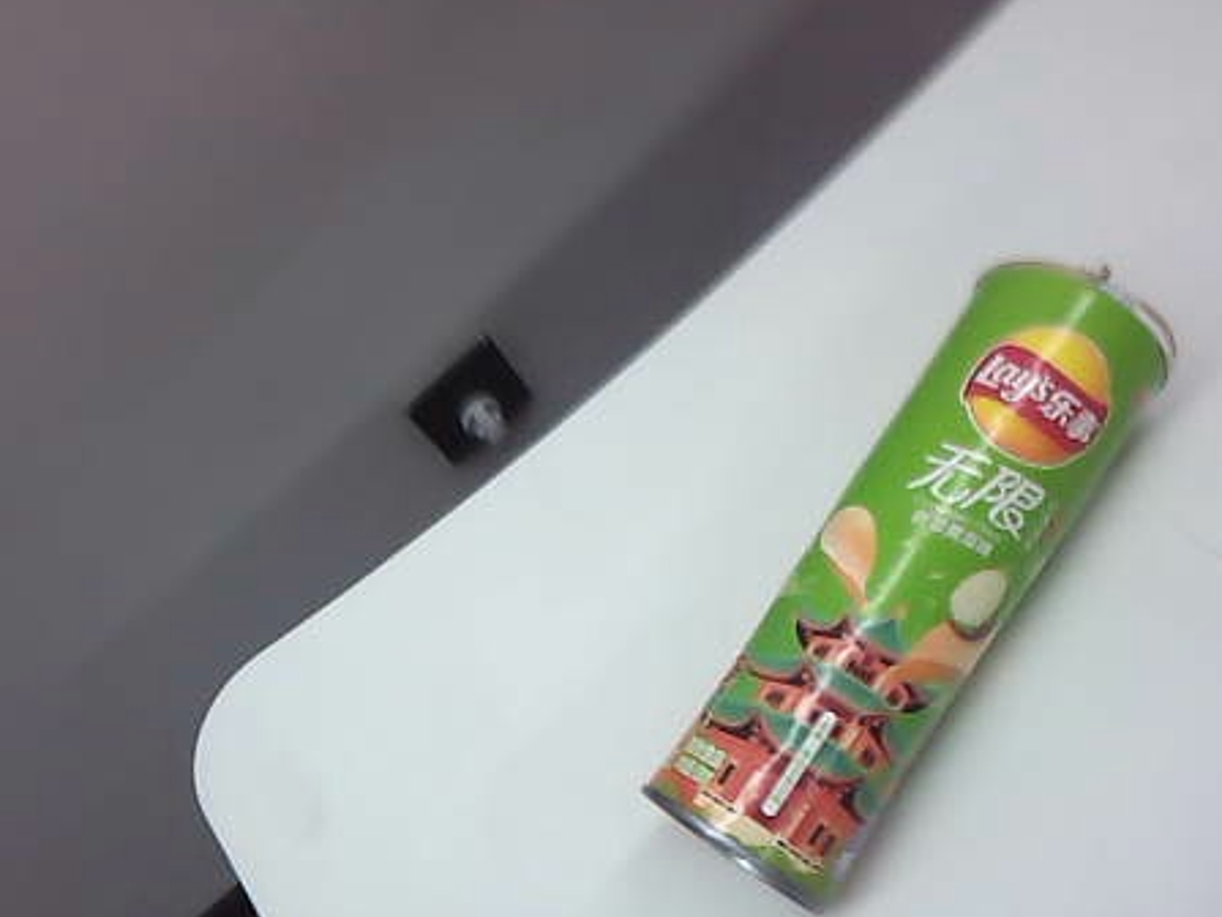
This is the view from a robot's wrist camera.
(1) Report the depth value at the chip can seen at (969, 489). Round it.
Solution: 37 cm
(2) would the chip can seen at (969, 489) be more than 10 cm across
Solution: nope
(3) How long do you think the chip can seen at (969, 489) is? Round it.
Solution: 21 cm
